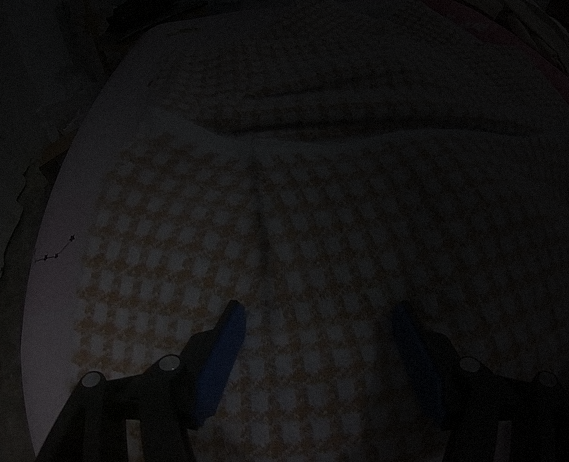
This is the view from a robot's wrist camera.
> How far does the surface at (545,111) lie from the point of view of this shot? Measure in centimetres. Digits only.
16.2
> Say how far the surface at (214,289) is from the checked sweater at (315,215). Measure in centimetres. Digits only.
5.6
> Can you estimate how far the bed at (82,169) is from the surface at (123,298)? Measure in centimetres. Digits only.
16.3
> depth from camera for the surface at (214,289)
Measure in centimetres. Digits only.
11.9
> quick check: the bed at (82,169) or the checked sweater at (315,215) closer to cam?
checked sweater
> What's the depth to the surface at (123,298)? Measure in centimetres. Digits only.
11.0
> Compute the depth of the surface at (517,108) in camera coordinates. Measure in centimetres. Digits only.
16.9
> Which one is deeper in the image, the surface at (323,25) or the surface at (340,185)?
surface at (323,25)
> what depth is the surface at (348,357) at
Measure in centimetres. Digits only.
9.9
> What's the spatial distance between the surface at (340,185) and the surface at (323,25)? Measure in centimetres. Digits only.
25.3
